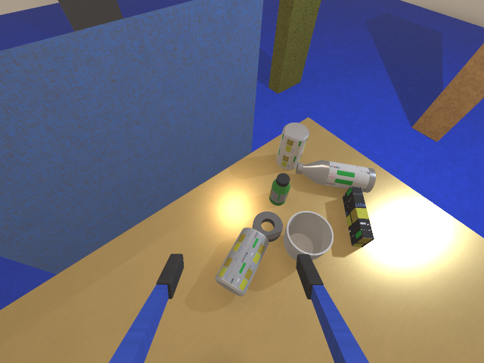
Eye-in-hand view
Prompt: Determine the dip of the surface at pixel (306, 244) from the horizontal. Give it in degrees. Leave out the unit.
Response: 0

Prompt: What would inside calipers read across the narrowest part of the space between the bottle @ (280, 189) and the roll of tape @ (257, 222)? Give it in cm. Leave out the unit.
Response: 3.2

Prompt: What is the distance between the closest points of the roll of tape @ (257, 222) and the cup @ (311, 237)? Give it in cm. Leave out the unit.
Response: 1.2

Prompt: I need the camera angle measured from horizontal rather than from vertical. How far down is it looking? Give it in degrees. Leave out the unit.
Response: 56

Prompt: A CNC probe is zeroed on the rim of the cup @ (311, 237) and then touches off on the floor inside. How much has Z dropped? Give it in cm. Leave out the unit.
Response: 8.7

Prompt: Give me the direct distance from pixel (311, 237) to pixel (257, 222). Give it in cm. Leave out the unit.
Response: 12.7

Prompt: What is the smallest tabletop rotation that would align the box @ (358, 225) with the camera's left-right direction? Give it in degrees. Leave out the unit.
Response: 85

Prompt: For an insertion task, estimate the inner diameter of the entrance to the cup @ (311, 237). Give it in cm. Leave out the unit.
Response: 8.4

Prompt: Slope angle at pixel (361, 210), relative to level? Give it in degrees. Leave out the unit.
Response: 1

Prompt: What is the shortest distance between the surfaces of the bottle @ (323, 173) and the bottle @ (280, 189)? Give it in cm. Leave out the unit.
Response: 5.8

